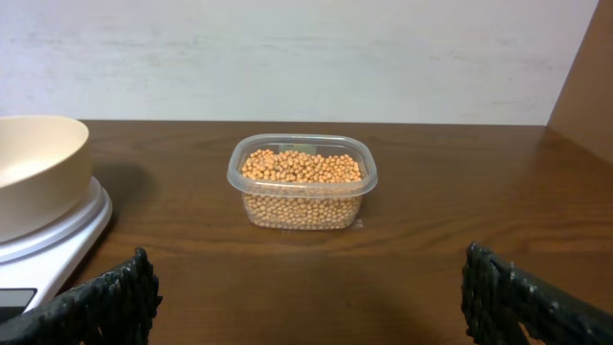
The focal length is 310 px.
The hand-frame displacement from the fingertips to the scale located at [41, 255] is 24 centimetres left, 12 centimetres down and 15 centimetres forward.
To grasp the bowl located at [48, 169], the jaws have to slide left.
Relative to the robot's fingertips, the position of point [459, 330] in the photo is lower.
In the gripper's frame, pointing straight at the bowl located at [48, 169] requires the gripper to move down.
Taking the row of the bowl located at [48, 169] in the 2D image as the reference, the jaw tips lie below it.
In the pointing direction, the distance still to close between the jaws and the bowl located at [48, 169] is 16 centimetres.
